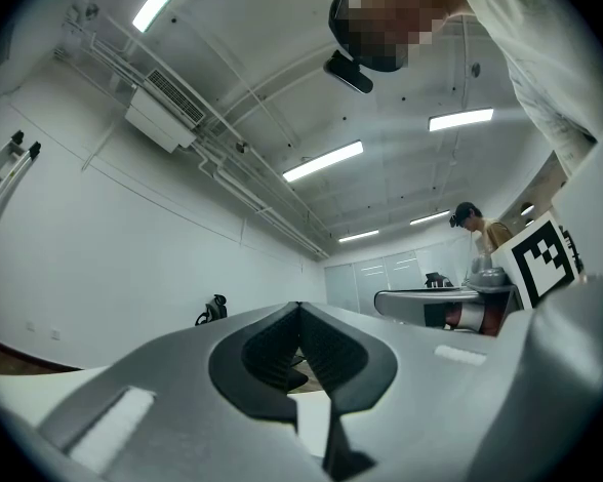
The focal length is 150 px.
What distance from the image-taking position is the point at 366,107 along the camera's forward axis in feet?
18.51

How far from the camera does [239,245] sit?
8484mm

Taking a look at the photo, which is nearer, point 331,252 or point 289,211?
point 289,211

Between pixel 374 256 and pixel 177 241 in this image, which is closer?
pixel 177 241

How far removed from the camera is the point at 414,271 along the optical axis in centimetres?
1299.6

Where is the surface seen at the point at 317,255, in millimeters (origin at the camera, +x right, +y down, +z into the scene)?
(1898, 1783, 18320)

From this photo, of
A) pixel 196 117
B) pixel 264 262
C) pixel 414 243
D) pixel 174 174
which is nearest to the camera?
pixel 196 117

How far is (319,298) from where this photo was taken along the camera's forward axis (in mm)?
15949

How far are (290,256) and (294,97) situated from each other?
10950mm

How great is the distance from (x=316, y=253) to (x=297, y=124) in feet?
41.11

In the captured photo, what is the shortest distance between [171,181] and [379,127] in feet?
34.99

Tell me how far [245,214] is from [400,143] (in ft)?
35.09

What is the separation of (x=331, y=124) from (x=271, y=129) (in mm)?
3081

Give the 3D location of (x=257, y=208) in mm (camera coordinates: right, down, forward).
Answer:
(-2485, -1836, 8525)

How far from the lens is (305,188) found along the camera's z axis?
36.118 feet

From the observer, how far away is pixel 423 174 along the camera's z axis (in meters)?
9.72

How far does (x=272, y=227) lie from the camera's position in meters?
11.92

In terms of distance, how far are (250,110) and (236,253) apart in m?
6.99

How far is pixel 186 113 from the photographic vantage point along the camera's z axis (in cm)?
373.6

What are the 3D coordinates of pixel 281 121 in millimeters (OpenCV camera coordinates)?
(-991, -5807, 6338)

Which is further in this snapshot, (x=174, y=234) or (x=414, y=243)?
(x=414, y=243)

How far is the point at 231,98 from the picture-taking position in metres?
4.59

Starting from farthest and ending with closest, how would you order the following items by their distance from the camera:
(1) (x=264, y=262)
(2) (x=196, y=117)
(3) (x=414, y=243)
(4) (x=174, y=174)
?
1. (3) (x=414, y=243)
2. (1) (x=264, y=262)
3. (4) (x=174, y=174)
4. (2) (x=196, y=117)
